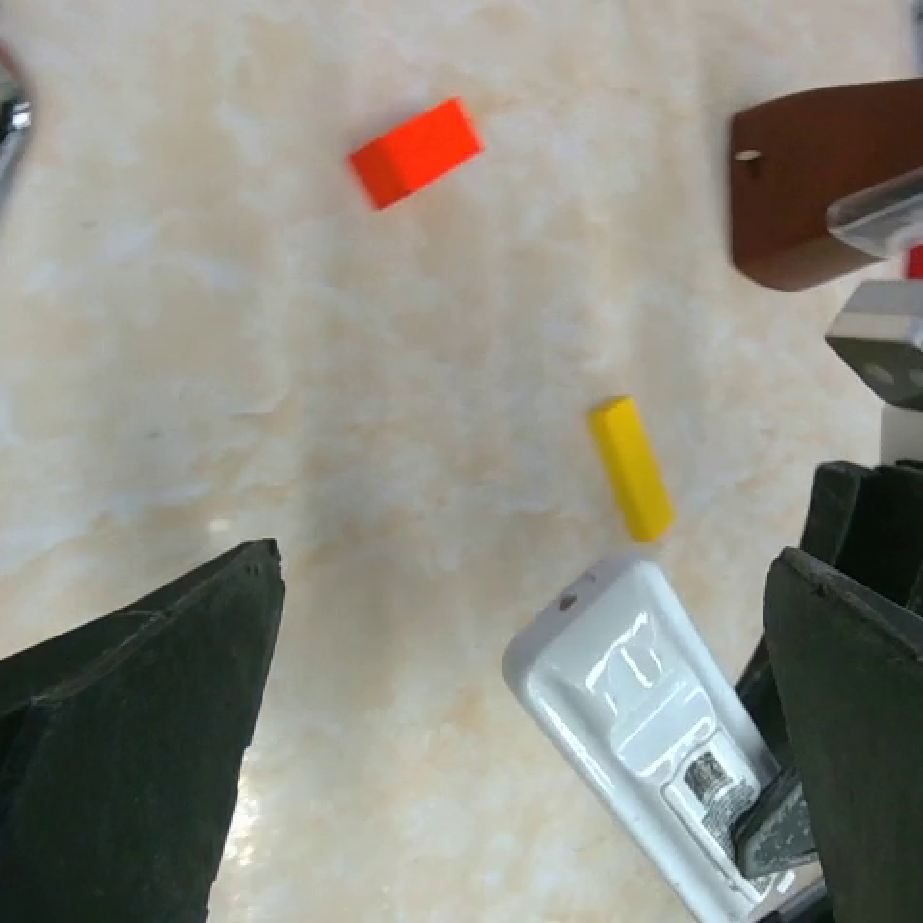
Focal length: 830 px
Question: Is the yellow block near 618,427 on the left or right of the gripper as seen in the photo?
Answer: Right for the yellow block near 618,427.

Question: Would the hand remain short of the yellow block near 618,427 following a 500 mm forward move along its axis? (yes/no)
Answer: No

